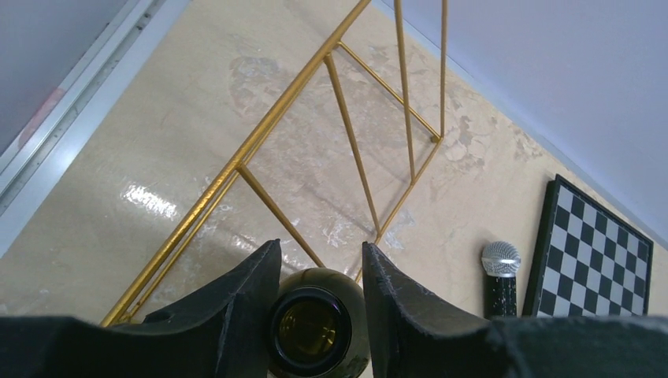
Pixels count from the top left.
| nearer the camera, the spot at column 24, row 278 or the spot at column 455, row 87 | The spot at column 24, row 278. |
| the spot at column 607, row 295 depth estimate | 23.3in. |
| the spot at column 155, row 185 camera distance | 13.1in. |
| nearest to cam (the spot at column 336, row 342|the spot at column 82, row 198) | The spot at column 336, row 342. |
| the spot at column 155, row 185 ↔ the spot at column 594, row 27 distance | 21.5in. |
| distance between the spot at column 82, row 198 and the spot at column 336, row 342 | 11.8in. |
